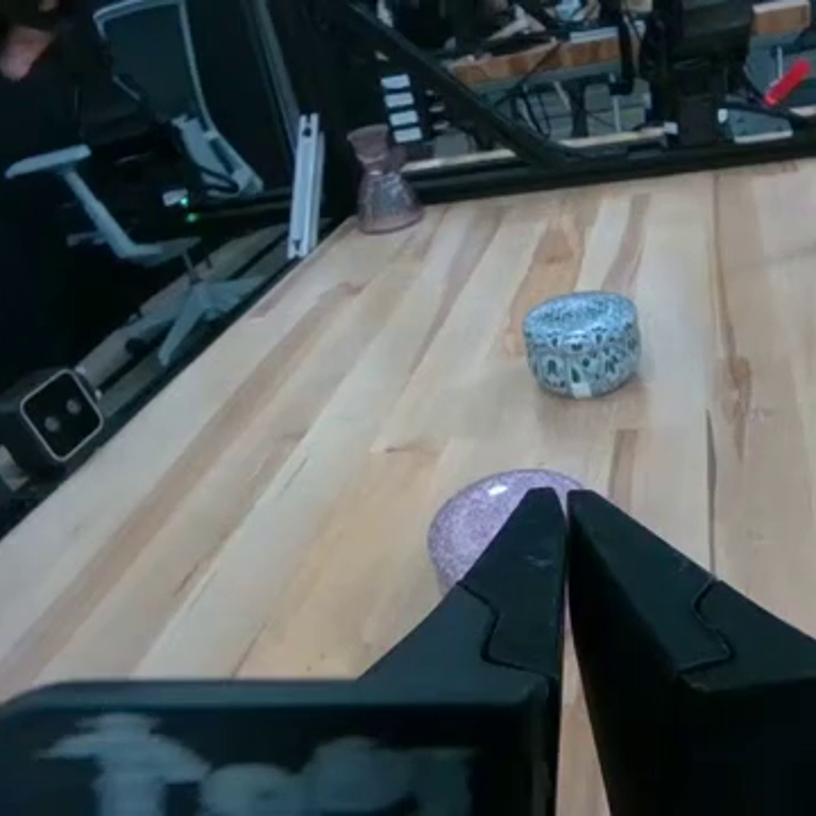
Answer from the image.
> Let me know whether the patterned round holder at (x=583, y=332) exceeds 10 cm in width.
No.
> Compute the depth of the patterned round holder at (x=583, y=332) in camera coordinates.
Approximately 37.3 cm.
